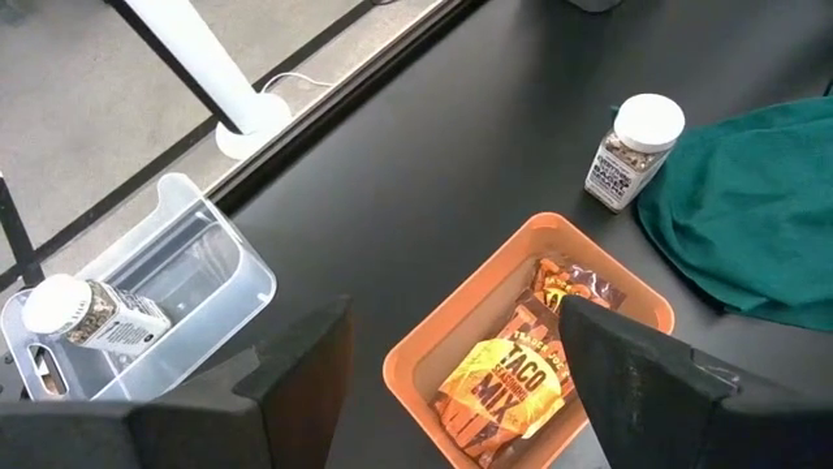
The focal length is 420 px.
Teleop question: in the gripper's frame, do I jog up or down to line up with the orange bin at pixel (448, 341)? Go down.
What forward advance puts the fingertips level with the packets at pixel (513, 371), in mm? 174 millimetres more.
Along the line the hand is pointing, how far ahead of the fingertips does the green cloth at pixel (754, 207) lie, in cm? About 23.8 centimetres.
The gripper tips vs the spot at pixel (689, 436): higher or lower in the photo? In the photo, the gripper tips appear higher than the spot at pixel (689, 436).
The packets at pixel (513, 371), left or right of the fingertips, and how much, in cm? 6.1 centimetres right, approximately.
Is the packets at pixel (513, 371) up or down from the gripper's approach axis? Go down.
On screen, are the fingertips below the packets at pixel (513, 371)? No.
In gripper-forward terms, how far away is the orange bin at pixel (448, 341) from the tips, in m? Still 0.213 metres.
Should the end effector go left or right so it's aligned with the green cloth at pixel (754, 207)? The answer is right.
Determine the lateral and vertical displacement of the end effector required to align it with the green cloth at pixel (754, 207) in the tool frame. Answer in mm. Go 266 millimetres right and 39 millimetres down.
